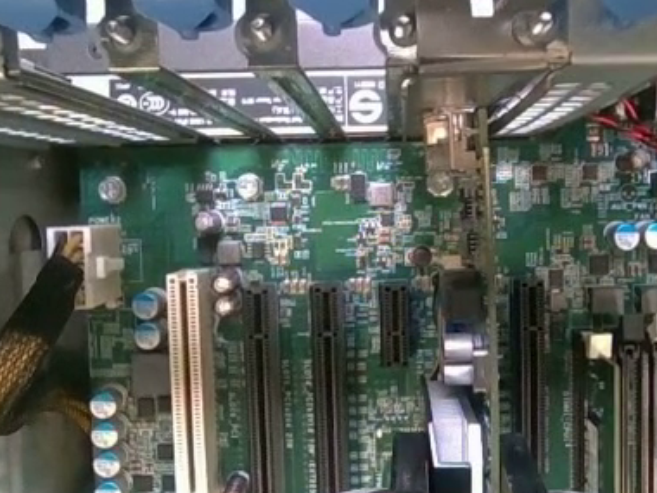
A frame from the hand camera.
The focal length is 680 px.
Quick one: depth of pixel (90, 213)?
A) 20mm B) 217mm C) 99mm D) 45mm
B) 217mm
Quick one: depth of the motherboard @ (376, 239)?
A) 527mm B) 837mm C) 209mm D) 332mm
C) 209mm
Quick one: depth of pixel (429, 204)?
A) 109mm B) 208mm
B) 208mm
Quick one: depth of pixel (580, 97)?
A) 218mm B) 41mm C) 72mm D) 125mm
D) 125mm
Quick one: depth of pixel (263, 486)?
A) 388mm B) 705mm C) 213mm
C) 213mm
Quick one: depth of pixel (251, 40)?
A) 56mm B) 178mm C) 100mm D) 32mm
C) 100mm
